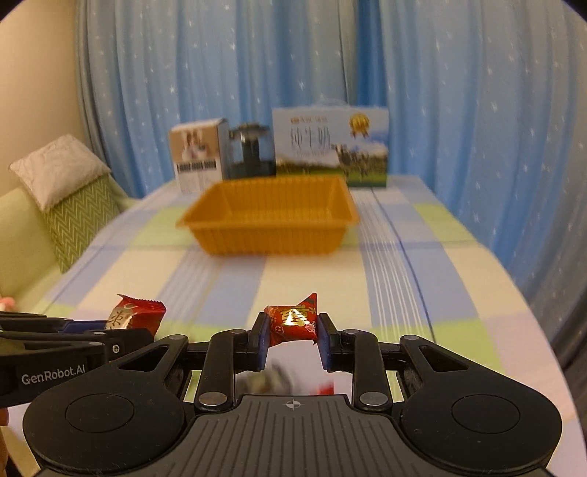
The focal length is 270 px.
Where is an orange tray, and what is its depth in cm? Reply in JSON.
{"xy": [274, 212], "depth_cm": 55.6}
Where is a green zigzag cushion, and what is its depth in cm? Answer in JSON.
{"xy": [78, 217], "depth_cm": 96.6}
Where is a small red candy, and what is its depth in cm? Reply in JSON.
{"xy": [292, 323], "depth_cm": 13.7}
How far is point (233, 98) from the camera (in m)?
0.868
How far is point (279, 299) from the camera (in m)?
0.350
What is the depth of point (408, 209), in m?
0.545
